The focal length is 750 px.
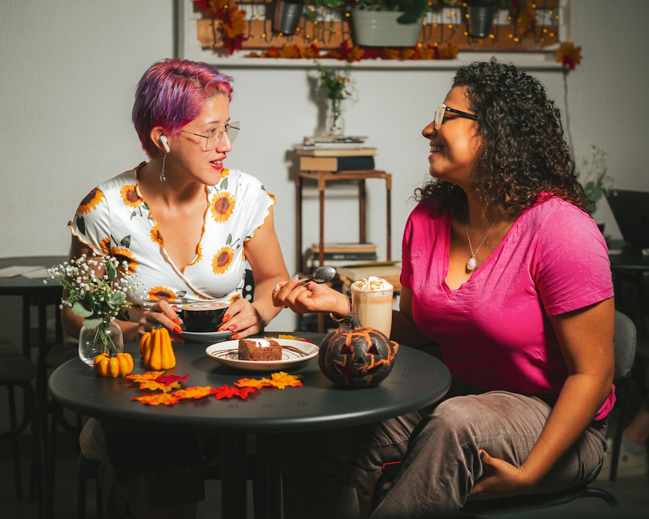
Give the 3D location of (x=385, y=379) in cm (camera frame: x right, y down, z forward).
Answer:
(11, 23, 141)

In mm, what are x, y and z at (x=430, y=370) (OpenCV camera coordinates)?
(212, 221, 1499)

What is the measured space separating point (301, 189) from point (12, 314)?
4.75ft

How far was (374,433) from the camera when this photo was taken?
1.67m

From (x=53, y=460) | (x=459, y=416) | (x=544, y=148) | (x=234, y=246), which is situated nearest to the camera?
(x=459, y=416)

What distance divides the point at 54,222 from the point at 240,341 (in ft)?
7.19

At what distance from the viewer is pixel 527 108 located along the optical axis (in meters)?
1.67

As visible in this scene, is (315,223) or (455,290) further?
(315,223)

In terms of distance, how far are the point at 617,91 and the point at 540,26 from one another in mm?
539

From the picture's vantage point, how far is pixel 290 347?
1589mm

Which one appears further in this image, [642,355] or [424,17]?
[424,17]

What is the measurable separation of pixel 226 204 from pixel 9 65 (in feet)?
5.75

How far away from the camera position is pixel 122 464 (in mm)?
1523

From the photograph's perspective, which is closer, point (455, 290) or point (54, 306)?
point (455, 290)

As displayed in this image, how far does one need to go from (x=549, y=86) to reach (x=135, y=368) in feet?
9.69

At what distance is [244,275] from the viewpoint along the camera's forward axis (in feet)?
7.27

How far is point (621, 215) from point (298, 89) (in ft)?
5.28

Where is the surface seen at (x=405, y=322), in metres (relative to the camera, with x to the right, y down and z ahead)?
(0.20, 0.16, 1.87)

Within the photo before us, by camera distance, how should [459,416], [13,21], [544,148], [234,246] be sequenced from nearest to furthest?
[459,416]
[544,148]
[234,246]
[13,21]

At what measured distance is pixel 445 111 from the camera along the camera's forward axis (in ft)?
5.58

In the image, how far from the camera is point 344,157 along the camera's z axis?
3.43 m

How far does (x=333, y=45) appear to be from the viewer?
356cm

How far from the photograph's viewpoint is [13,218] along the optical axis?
3352 mm
